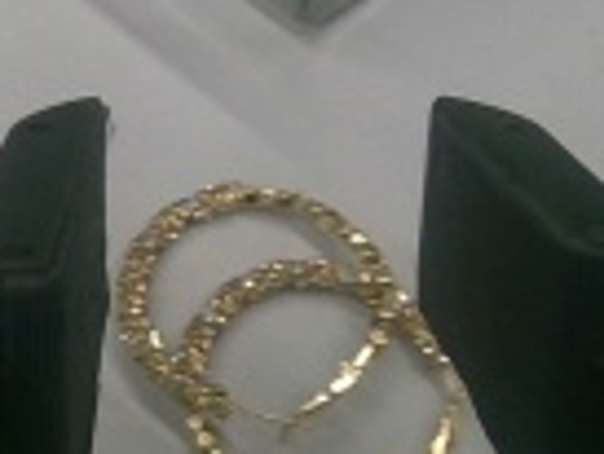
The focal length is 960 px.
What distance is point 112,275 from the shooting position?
159 millimetres

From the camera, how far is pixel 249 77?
18.7 cm

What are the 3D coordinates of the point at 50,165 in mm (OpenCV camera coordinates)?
(-22, -5, 82)

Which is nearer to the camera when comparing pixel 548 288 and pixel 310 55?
pixel 548 288

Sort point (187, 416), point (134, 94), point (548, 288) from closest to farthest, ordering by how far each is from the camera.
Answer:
1. point (548, 288)
2. point (187, 416)
3. point (134, 94)

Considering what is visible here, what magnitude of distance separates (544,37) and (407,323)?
0.260ft

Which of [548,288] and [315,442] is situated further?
[315,442]

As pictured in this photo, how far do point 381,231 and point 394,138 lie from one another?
0.022 m

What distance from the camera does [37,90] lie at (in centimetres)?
17.6

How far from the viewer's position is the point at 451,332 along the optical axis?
99 millimetres

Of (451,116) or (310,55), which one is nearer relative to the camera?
(451,116)

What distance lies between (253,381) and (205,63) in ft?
0.218

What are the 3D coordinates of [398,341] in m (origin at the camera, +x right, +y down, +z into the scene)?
(0.015, 0.018, 0.163)

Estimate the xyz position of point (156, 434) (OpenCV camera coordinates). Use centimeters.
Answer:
(-2.2, 3.1, 14.6)

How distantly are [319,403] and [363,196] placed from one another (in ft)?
0.135

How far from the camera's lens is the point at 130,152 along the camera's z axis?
17.3 cm

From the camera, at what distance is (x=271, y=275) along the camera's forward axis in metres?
0.163

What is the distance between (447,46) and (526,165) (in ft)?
0.394

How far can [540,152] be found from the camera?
0.295 feet

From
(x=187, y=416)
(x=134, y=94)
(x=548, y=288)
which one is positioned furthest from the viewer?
(x=134, y=94)

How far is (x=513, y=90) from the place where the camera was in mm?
199

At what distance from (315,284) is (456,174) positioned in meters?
0.074

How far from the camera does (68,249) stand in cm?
7.3
